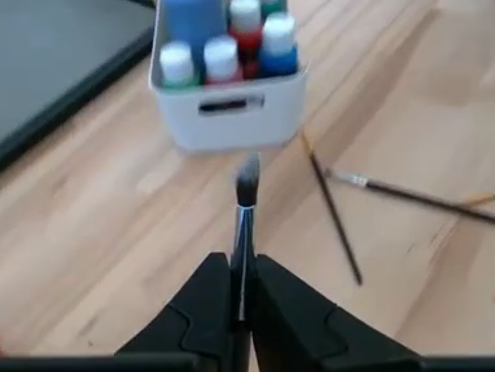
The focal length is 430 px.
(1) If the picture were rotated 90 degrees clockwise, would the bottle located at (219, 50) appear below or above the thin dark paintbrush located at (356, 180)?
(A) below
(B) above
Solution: (B) above
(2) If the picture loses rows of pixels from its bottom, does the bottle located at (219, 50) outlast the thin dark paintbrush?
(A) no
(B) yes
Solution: (B) yes
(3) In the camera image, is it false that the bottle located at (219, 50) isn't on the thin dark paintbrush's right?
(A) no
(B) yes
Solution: (A) no
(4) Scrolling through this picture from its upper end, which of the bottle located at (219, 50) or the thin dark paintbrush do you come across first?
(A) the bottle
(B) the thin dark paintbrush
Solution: (A) the bottle
